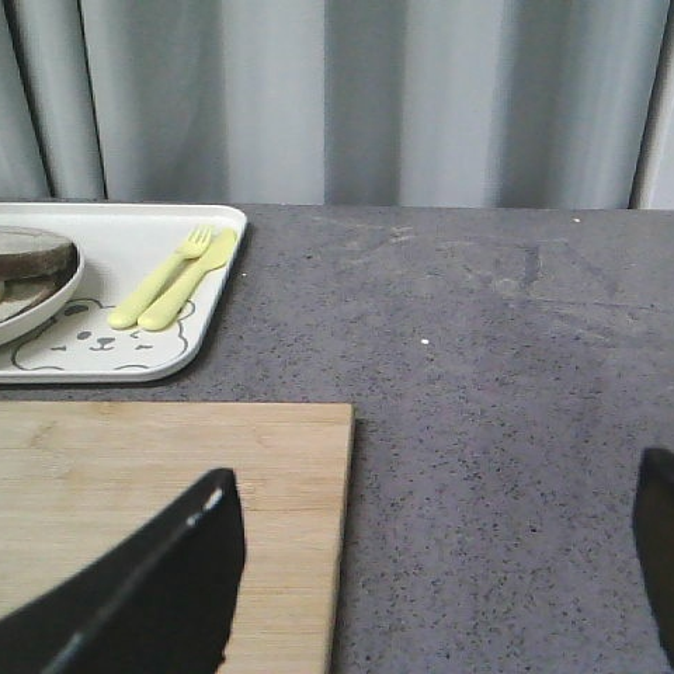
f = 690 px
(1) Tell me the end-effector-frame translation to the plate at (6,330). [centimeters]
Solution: Move the gripper 28.5 cm left, 9.6 cm down and 32.8 cm forward.
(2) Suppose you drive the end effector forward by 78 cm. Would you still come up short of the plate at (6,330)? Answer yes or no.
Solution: no
